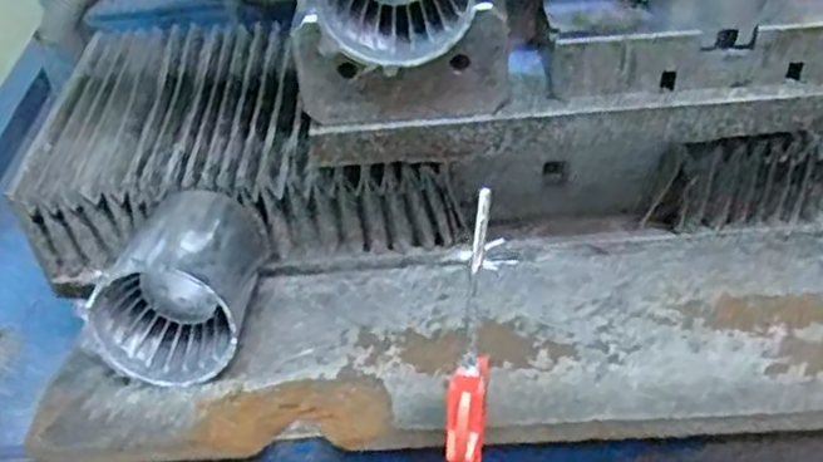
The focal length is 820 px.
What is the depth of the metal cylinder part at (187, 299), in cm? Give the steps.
Opposite edges: (209, 190), (146, 382)
Physical size ≈ 13.8 cm
Size in the image = √((209 - 146)² + (382 - 190)²) = 202 px
Depth = focal length × physical size / size in the image = 820 × 13.8 / 202 = 56.0 cm
